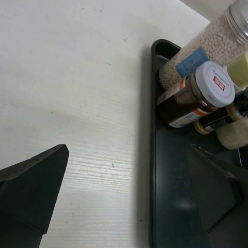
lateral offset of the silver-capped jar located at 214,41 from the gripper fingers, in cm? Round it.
right by 11 centimeters
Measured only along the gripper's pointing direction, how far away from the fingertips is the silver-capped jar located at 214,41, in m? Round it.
0.16 meters
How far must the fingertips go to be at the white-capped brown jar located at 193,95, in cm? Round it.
14 centimeters
